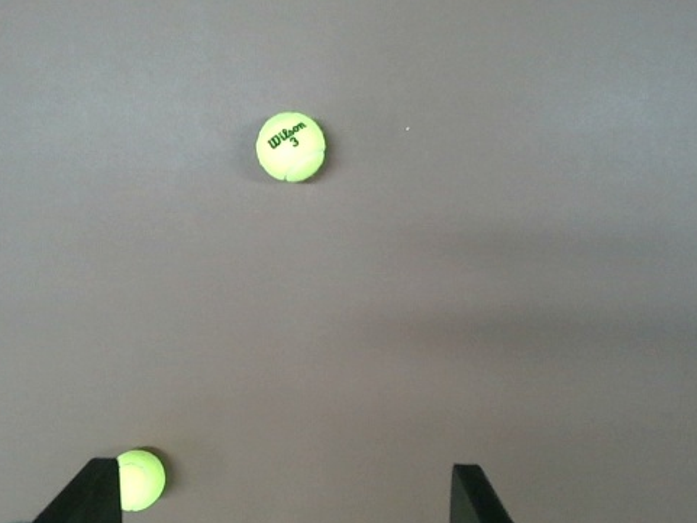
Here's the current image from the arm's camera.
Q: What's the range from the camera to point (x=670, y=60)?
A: Approx. 59.4cm
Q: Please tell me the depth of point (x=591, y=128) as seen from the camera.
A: Approx. 60.4cm
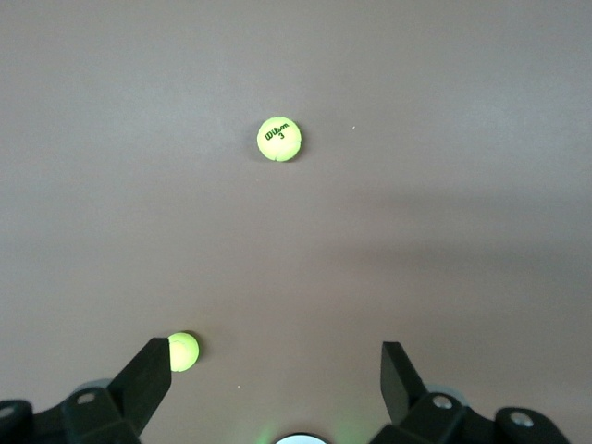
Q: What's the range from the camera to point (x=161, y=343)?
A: Approx. 14.5cm
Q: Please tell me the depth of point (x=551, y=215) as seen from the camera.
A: Approx. 60.8cm
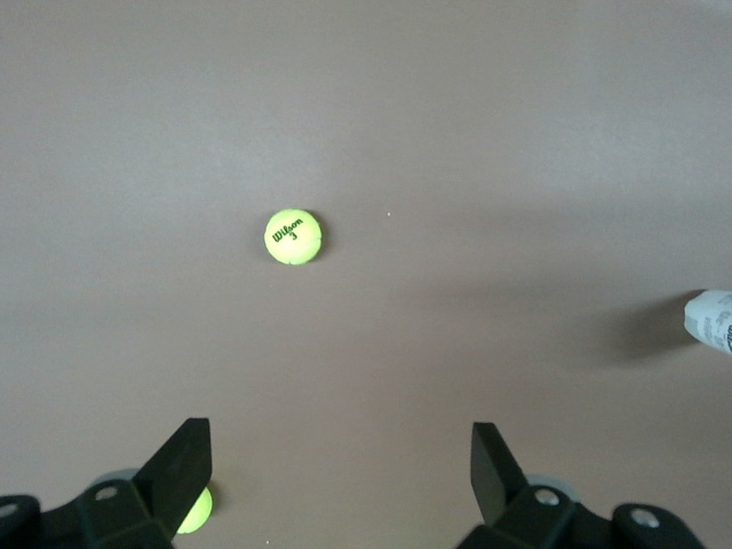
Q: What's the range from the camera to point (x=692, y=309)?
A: Approx. 57.7cm
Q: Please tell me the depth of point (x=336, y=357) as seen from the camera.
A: Approx. 61.5cm
